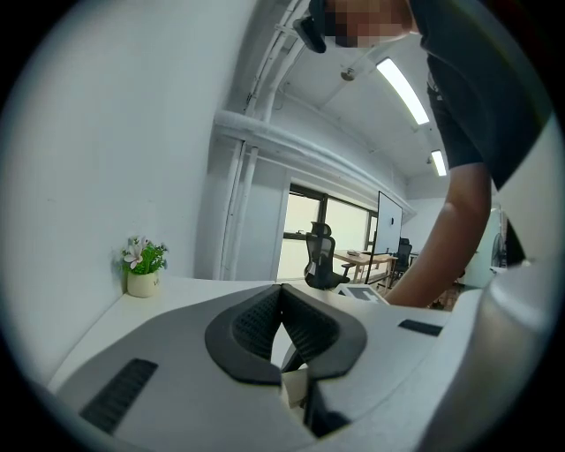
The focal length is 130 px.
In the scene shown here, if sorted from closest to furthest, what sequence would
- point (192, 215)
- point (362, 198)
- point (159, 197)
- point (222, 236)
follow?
point (159, 197)
point (192, 215)
point (222, 236)
point (362, 198)

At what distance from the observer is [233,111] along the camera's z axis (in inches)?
57.36

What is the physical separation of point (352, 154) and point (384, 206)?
53.99 inches

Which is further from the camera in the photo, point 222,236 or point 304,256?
point 304,256

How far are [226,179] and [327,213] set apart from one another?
199.0cm

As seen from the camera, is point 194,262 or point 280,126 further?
point 280,126

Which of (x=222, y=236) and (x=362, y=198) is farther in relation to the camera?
(x=362, y=198)

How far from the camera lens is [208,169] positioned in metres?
1.470

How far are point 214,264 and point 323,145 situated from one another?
248.4cm

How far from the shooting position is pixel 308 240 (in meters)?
1.852

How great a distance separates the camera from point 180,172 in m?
0.690

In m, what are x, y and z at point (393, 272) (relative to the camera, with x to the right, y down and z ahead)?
(2.335, 1.010, 2.243)

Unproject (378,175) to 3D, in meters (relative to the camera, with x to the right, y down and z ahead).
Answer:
(2.400, -1.236, 2.807)

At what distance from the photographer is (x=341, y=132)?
2.259 m

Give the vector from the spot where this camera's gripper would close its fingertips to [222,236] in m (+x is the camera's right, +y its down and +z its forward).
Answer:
(-0.673, 0.076, 1.284)

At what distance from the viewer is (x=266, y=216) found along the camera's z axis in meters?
1.868

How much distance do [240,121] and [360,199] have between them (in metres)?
2.803

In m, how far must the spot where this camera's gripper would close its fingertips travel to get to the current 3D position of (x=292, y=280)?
2.457

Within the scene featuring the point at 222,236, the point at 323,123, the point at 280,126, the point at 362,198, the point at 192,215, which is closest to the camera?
the point at 192,215

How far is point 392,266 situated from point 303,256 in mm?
2013

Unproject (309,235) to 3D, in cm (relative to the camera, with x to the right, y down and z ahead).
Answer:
(37.2, 14.8, 180.3)

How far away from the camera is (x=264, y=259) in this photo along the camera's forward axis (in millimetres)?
1901

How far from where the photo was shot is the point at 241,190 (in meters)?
1.595

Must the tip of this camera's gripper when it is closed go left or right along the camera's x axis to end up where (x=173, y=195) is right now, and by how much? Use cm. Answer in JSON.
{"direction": "left", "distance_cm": 65.5}

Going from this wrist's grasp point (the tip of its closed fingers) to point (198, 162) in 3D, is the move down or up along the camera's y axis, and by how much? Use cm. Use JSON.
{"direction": "up", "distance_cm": 60.5}

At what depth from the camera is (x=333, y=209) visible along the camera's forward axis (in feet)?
8.953

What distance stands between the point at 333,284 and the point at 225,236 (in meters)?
1.489
